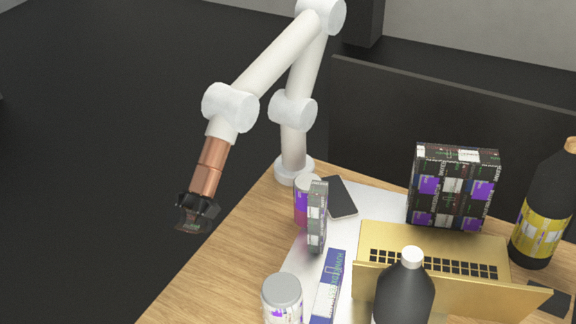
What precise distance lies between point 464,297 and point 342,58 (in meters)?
0.839

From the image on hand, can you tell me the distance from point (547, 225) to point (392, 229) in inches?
12.45

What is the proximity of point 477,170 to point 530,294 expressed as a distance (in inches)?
11.74

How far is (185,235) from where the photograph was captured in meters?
2.204

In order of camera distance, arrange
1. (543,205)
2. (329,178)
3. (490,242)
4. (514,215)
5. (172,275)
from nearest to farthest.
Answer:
(543,205), (490,242), (329,178), (514,215), (172,275)

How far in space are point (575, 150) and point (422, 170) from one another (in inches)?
11.38

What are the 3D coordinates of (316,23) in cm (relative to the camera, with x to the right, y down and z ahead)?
(6.2, -29.9, 111.4)

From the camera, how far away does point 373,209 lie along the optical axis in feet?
4.045

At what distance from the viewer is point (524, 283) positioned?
3.490 ft

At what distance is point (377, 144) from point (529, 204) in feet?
2.235

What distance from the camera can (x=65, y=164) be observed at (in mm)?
2584

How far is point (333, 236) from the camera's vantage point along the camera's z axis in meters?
1.172

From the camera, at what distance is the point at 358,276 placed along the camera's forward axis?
3.025 ft

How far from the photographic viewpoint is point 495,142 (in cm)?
144.0

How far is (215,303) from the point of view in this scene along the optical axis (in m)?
1.048

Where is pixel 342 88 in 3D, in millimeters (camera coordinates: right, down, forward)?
(169, -227, 1590)

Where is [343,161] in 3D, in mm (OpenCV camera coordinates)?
(191, -3, 1771)

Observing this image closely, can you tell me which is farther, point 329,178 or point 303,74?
point 329,178

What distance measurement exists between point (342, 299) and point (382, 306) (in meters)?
0.271

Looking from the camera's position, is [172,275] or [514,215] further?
[172,275]

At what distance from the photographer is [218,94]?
1021 mm

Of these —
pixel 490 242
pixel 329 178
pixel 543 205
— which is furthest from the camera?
pixel 329 178
